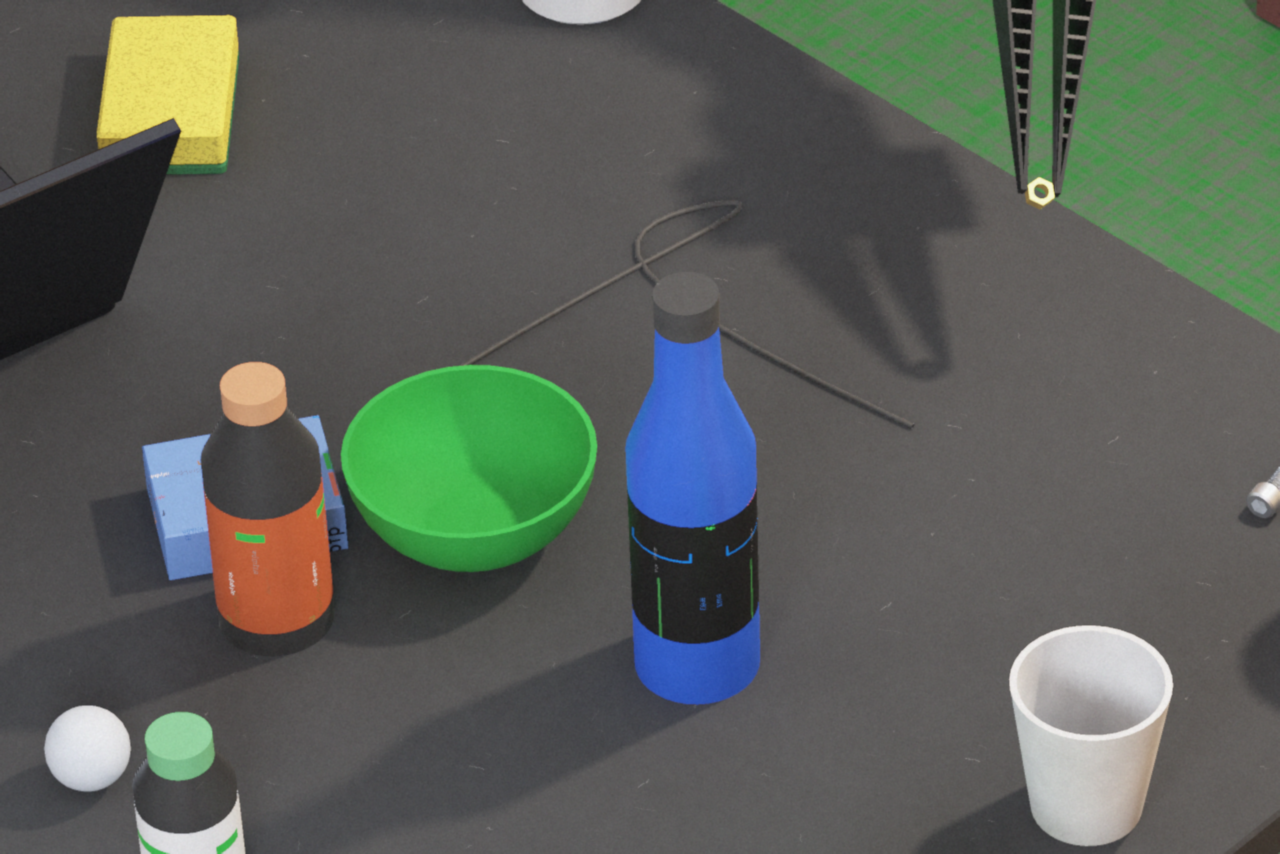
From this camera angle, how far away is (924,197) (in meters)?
2.846

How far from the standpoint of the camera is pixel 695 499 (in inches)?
97.83

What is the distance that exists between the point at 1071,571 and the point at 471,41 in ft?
1.712

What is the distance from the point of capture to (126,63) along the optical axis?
2904 millimetres

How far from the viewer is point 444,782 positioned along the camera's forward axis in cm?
254.0

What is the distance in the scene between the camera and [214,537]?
8.434ft

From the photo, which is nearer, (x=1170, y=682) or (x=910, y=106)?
(x=1170, y=682)

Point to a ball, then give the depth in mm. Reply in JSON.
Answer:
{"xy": [87, 748], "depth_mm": 2516}

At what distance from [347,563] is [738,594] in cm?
22.2

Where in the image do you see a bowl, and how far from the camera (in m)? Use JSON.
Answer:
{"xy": [469, 465], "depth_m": 2.691}

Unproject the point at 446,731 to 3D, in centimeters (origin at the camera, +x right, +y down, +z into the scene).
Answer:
(-9.1, 14.4, 256.5)

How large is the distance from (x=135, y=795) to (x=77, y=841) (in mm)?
84

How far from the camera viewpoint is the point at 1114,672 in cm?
249.8

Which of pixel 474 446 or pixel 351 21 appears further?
pixel 351 21

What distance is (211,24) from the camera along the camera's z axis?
2927 millimetres

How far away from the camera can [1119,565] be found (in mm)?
2635

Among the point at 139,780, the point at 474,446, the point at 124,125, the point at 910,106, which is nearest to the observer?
the point at 139,780

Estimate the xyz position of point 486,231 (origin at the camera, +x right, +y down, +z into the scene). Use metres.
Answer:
(-0.080, -0.102, 2.836)

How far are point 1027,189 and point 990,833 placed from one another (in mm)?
357
